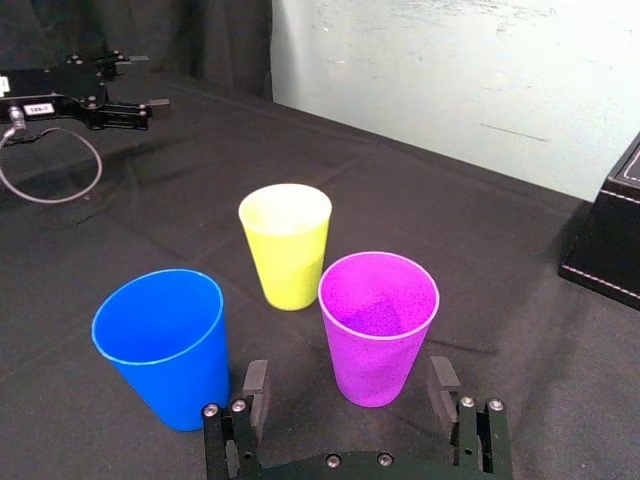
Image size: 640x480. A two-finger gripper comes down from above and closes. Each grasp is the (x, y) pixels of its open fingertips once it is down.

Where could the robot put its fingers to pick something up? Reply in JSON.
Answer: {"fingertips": [[301, 316], [449, 337]]}

